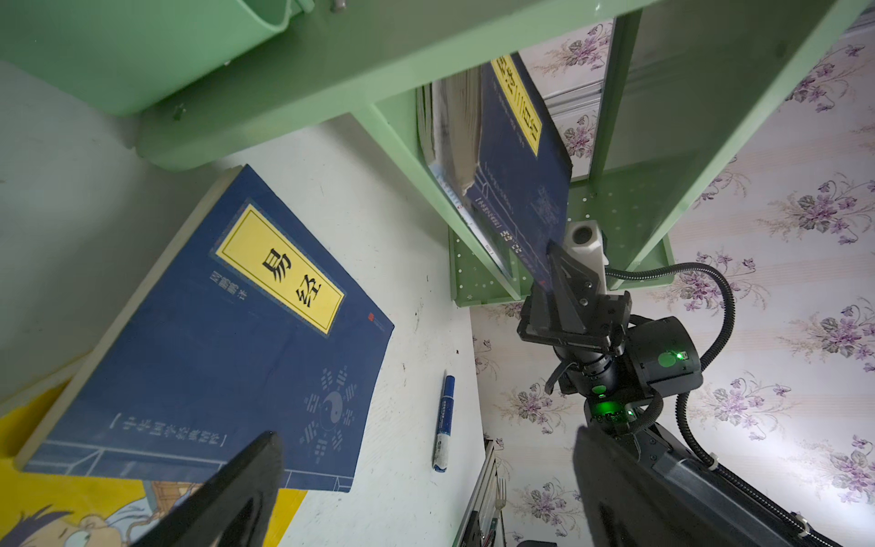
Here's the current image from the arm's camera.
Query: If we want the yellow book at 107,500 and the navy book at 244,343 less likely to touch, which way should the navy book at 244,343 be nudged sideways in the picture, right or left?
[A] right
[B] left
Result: A
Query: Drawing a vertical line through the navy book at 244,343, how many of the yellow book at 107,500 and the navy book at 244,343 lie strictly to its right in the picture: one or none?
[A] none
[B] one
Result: A
